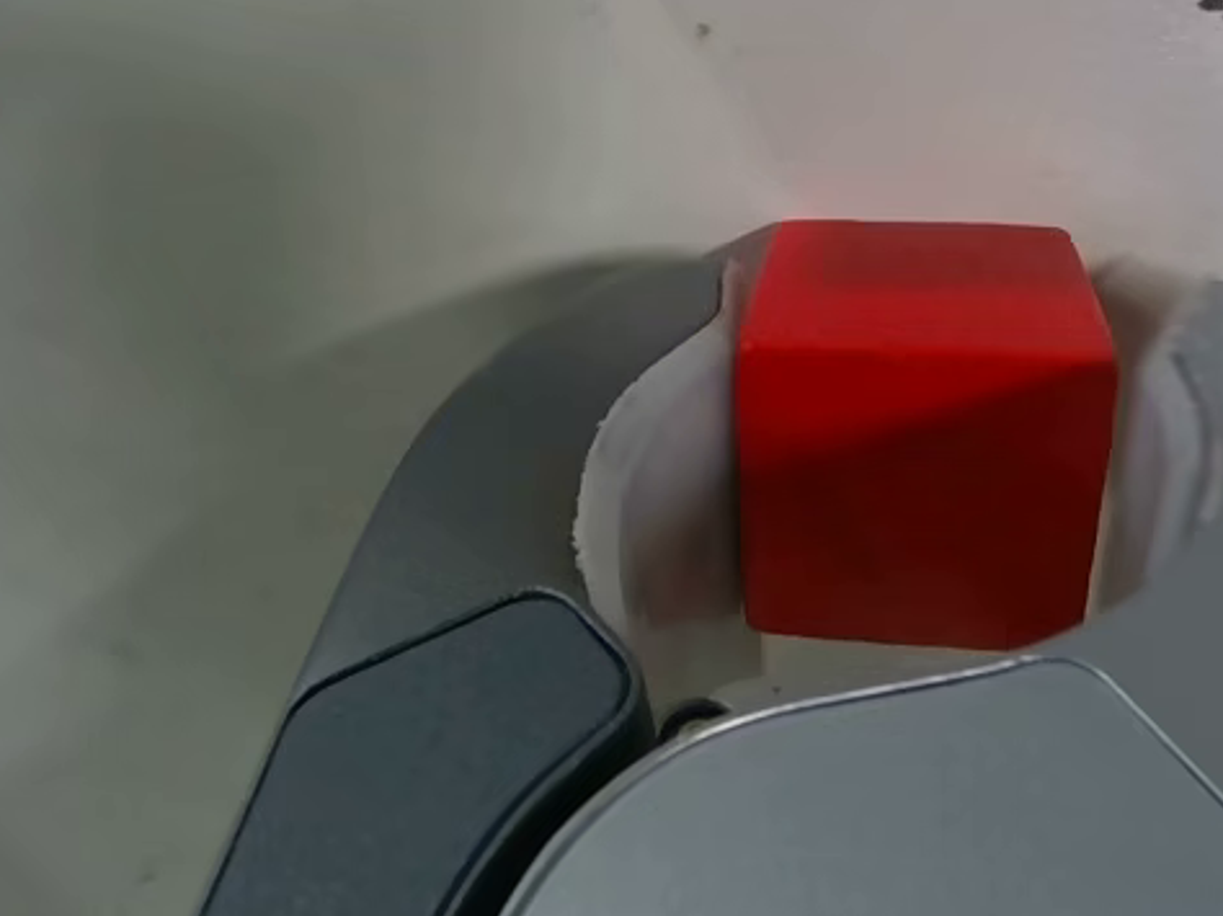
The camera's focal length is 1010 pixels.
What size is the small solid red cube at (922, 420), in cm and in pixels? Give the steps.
Actual span ≈ 5.4 cm
Edge pixels: (911, 644), (933, 224)
Span in the image = √((933 - 911)² + (644 - 224)²) = 421 px
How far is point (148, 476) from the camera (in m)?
0.183
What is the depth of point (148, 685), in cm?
21.1
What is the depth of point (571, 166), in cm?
14.2
